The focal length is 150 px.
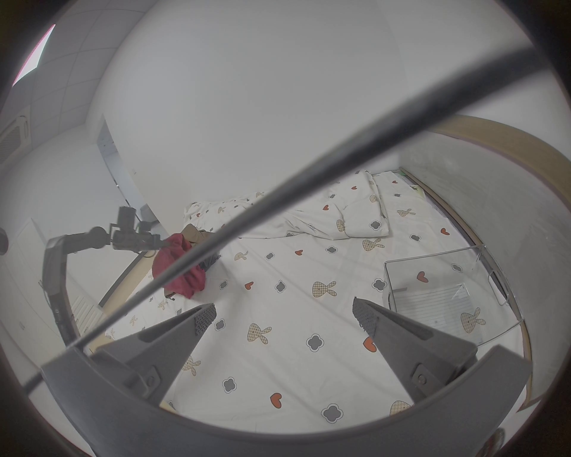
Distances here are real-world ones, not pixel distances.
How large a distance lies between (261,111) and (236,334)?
1283 millimetres

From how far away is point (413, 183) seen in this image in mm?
789

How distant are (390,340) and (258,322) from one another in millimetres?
489

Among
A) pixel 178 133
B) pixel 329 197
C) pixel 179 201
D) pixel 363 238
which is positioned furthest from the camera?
pixel 179 201

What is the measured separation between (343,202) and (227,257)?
69.2 cm

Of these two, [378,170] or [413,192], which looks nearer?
[413,192]

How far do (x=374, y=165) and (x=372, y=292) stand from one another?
0.984m

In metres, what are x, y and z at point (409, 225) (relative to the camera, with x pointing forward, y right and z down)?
(0.553, 0.531, -0.016)

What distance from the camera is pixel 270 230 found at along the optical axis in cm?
82.7

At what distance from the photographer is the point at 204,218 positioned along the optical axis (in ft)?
4.062

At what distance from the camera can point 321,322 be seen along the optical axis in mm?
395

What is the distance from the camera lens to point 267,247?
0.767m

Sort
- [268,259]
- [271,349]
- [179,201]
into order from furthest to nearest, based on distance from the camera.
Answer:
[179,201], [268,259], [271,349]

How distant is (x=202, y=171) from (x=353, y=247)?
143.8 cm

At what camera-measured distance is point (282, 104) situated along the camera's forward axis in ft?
2.899

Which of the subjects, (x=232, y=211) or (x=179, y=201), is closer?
(x=232, y=211)

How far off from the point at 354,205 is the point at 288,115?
77.4 centimetres

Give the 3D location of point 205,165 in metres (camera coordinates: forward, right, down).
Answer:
(1.273, -0.734, -0.583)

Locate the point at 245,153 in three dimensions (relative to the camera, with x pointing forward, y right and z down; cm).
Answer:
(114.2, -32.1, -60.2)

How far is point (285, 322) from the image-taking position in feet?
1.408

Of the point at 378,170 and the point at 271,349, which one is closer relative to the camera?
the point at 271,349

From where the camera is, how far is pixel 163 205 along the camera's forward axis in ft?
5.775

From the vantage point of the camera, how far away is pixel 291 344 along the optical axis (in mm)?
368
